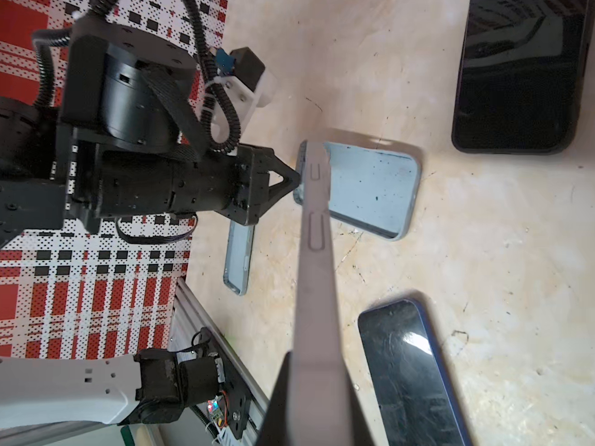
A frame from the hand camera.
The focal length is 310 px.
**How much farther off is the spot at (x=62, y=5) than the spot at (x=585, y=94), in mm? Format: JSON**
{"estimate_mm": 379}

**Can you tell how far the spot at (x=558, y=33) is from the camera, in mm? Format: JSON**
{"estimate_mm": 172}

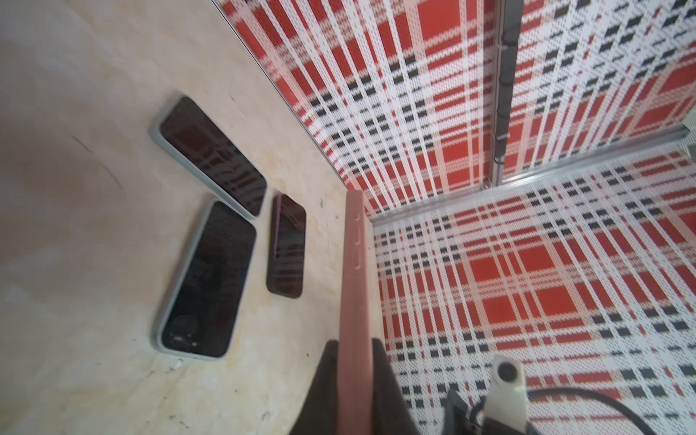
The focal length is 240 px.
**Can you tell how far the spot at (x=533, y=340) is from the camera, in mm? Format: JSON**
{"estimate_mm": 639}

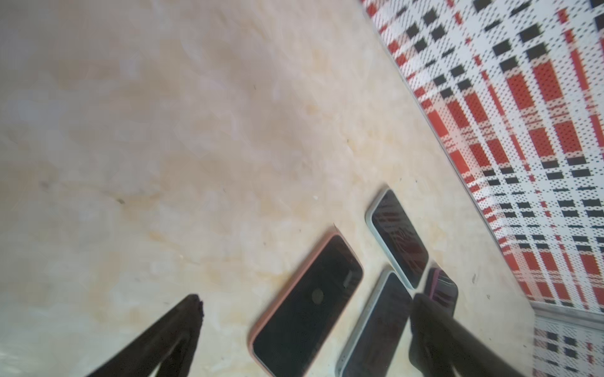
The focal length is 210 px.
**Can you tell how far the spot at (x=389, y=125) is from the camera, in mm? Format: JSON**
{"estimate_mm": 366}

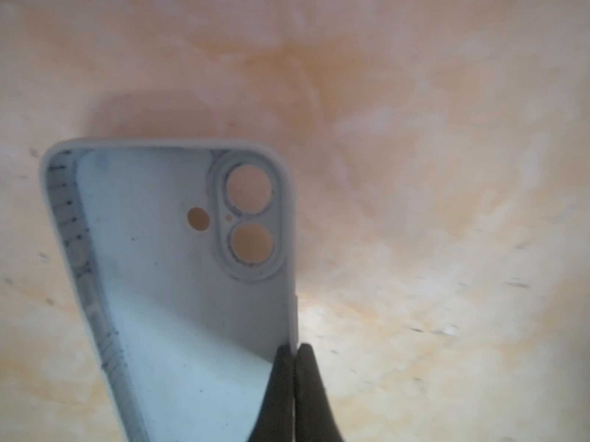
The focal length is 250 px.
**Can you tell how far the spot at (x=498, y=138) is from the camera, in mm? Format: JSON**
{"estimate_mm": 112}

